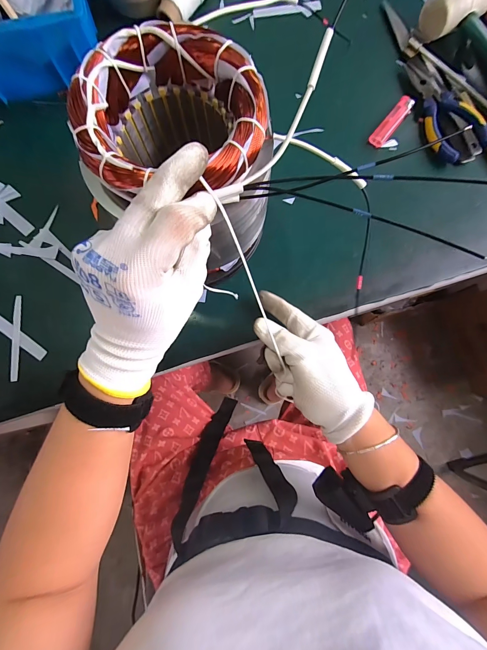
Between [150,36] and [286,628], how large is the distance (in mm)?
406

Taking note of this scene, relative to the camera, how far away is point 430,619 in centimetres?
19.1

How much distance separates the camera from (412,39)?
40.7 cm

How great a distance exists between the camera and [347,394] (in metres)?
0.265

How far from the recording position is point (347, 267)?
35.1cm

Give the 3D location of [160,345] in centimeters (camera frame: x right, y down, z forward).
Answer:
(-5.9, 1.5, 21.3)

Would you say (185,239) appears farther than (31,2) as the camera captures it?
No

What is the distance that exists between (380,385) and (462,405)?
1.055 feet

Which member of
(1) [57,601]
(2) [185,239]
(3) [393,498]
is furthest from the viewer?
(3) [393,498]

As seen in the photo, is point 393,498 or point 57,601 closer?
point 57,601

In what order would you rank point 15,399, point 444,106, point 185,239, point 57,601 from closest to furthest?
point 185,239 → point 57,601 → point 15,399 → point 444,106

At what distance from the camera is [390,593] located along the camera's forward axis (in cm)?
20.3

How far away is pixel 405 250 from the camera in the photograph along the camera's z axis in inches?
14.44

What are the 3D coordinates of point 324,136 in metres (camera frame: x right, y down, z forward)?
(0.106, -0.247, 0.392)

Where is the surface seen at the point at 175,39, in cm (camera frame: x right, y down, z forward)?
(-4.8, -20.0, 20.9)

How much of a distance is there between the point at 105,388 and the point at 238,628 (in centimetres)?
17.8

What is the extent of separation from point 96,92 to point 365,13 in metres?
0.456

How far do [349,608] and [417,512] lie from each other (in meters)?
0.114

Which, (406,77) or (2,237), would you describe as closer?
(2,237)

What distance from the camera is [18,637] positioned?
0.203 meters

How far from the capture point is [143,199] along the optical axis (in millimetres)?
171

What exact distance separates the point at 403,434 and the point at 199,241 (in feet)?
3.671

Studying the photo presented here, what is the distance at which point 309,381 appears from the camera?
0.889 ft
